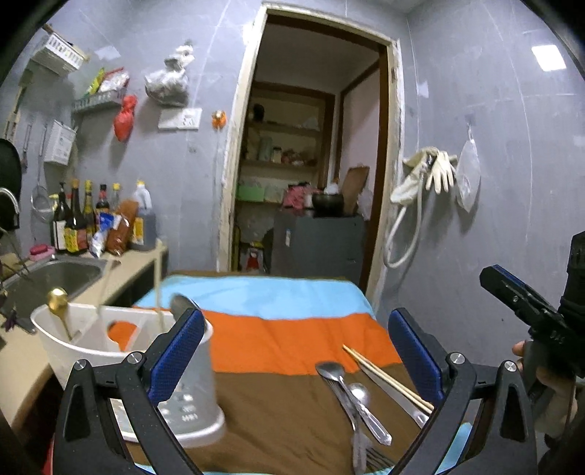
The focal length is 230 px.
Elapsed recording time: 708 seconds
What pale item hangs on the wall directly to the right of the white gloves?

A plastic bag

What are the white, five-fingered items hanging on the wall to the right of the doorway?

They are a pair of gloves.

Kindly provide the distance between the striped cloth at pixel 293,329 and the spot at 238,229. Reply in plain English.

The distance of the striped cloth at pixel 293,329 from the spot at 238,229 is about 162.7cm.

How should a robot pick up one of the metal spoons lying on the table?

Grip it by the handle

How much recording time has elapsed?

The elapsed recording time is 708 seconds.

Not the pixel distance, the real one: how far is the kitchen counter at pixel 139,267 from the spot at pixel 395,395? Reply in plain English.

Straight-line distance, the kitchen counter at pixel 139,267 to the spot at pixel 395,395: 68.8cm.

